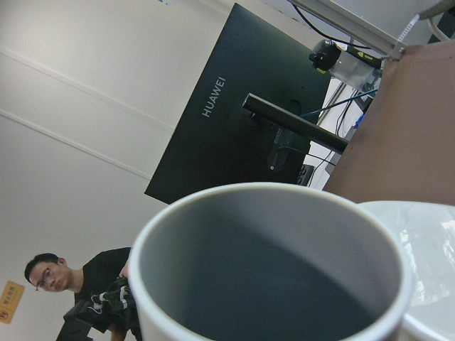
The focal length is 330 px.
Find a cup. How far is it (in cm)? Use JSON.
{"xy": [252, 261], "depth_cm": 14.7}
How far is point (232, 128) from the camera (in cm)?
76.7
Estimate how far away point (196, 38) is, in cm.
246.4
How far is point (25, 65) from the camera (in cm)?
241.3
